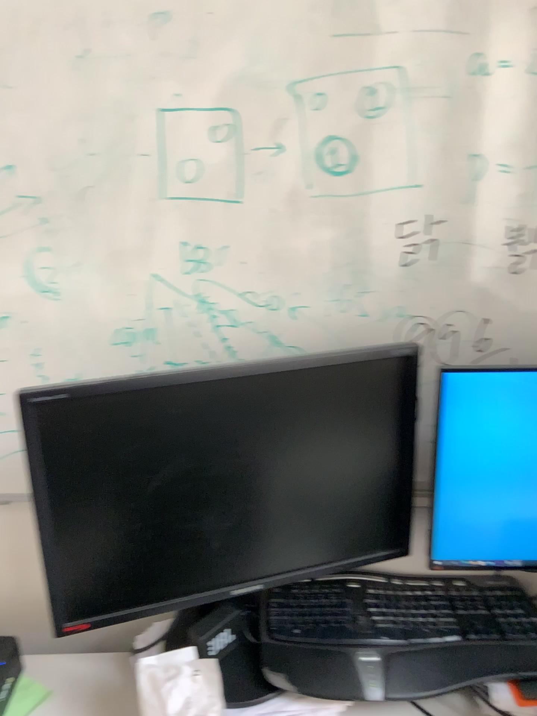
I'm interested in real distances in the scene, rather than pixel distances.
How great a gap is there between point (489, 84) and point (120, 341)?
69 centimetres

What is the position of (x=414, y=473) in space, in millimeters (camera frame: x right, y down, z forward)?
(265, 221, 1072)

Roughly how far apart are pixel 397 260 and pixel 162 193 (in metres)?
0.38

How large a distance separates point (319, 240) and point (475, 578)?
69cm

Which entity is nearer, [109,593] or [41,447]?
[41,447]

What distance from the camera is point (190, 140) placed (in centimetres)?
89

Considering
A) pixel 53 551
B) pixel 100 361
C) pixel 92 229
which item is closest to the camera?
pixel 53 551

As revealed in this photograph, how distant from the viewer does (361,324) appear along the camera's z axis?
98 centimetres

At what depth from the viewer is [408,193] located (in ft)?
3.00

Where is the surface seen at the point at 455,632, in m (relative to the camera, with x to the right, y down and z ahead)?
(0.31, 0.46, 0.98)

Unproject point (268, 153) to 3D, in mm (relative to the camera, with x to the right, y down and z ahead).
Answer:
(2, -296, 896)

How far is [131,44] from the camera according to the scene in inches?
33.8

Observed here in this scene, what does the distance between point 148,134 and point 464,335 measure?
0.59 m

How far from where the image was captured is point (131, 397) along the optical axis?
0.77 m

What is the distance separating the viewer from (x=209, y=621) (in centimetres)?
95

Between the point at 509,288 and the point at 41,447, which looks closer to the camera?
the point at 41,447

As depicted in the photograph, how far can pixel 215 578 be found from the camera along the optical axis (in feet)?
2.93

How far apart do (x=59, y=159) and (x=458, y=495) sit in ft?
2.60

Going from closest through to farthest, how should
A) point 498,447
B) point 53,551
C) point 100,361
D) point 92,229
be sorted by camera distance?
point 53,551
point 498,447
point 92,229
point 100,361

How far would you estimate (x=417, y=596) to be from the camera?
1047mm

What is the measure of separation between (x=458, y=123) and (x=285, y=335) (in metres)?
0.42

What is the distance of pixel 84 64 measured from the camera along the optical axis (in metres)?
0.87
